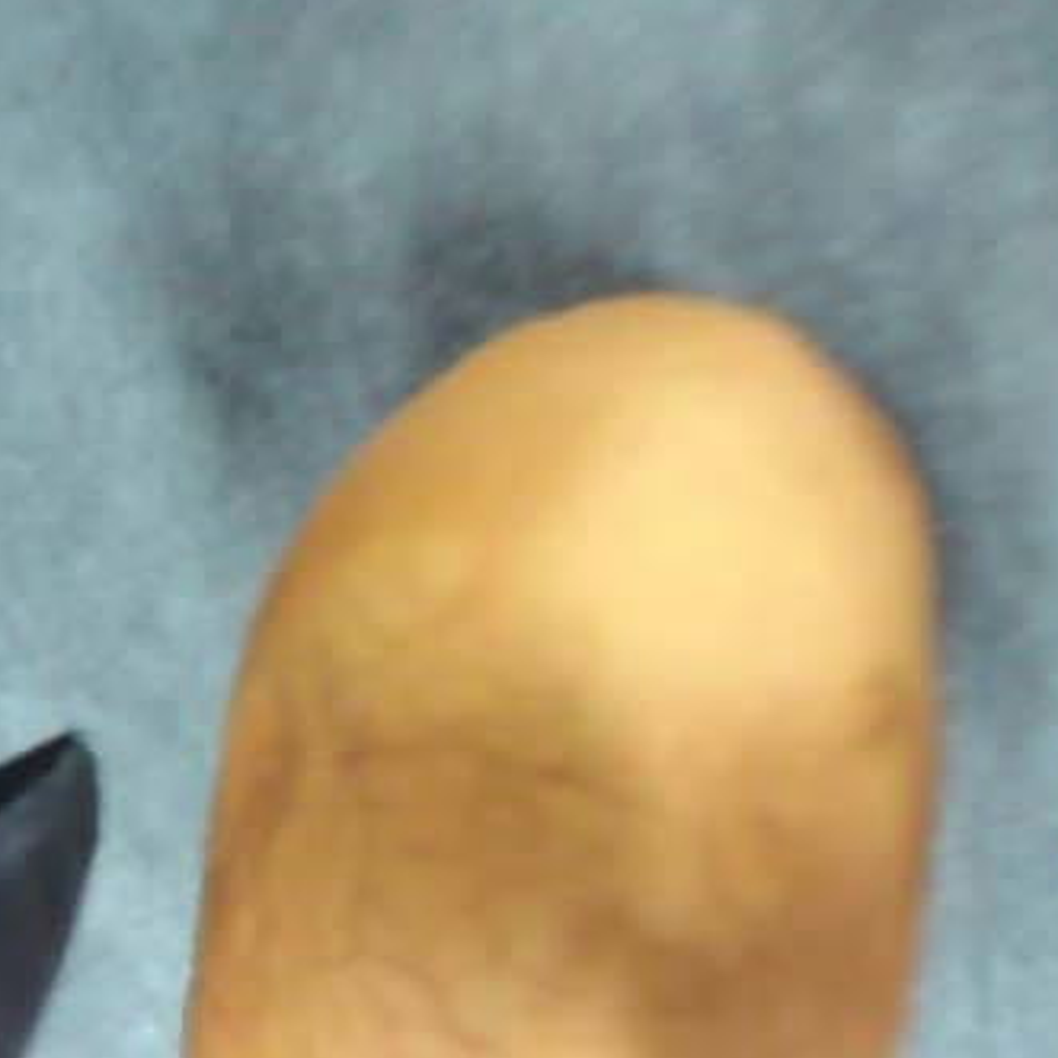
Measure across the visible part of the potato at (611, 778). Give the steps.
Physical span ~ 5.5 cm
Opposite edges: (218, 778), (931, 778)
Span in pixels = 931 - 218 = 713 px
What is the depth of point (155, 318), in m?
0.160
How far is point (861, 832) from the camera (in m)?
0.102
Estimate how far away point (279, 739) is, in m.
0.106
